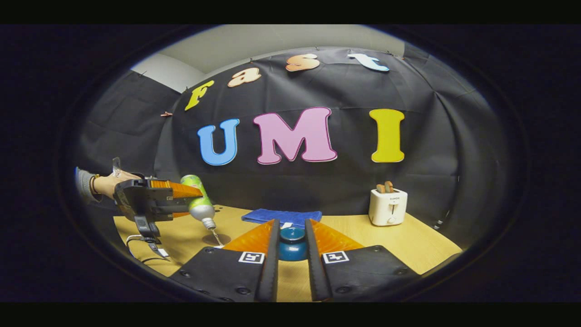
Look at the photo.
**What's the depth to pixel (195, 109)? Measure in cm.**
about 67.9cm

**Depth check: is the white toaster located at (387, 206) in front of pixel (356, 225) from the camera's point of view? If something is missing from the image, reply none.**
yep

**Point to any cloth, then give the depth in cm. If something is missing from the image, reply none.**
(281, 215), 59.4cm

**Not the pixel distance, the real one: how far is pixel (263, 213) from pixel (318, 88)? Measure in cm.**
about 70.5cm

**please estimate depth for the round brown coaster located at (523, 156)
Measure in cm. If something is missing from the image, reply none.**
none

